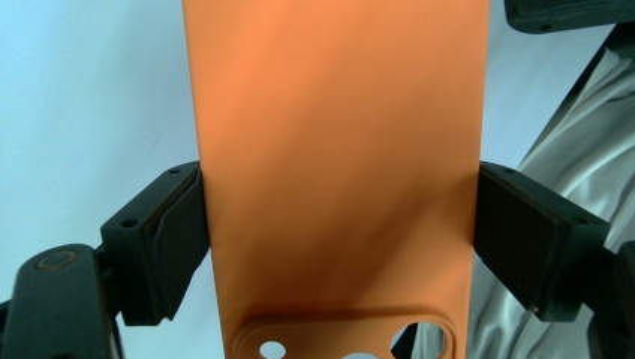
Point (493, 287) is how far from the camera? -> It's about 26.0 cm away.
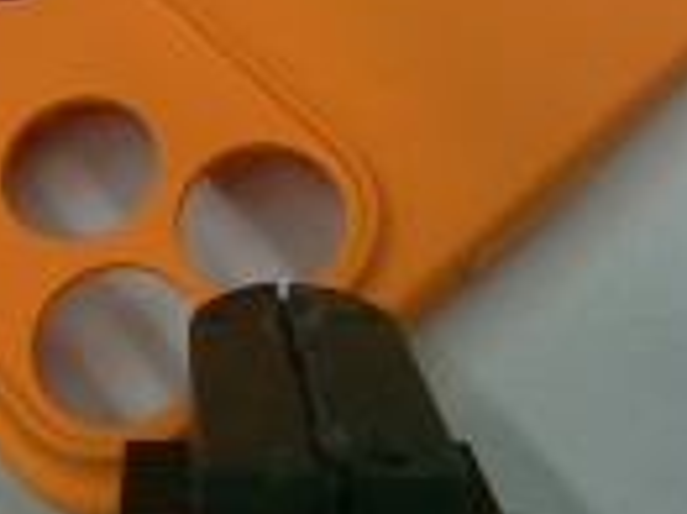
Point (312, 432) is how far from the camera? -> It's about 7.6 cm away.
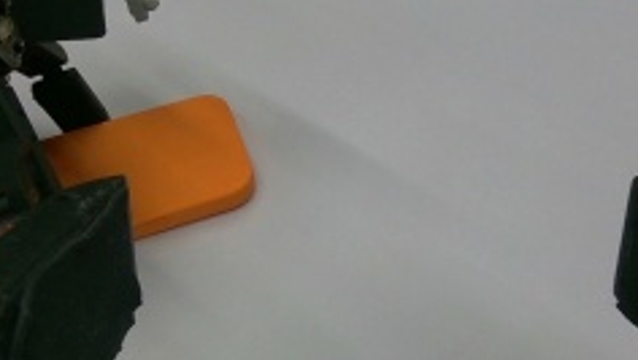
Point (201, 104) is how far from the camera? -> It's about 30.7 cm away.
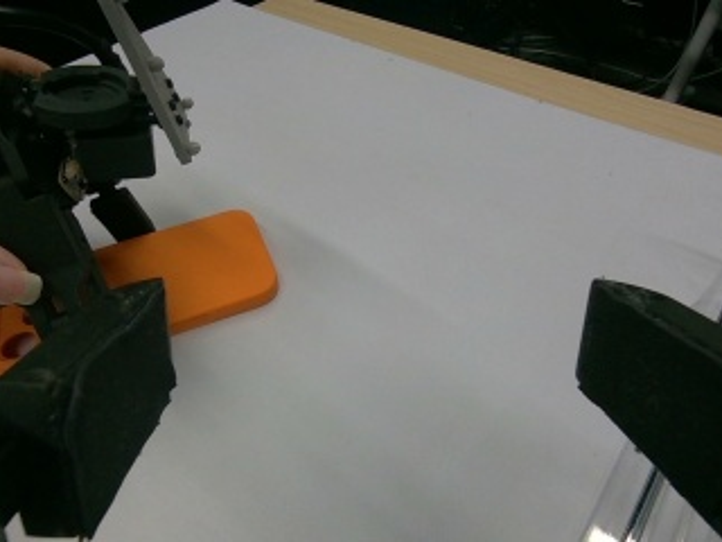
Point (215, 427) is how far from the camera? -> It's about 22.2 cm away.
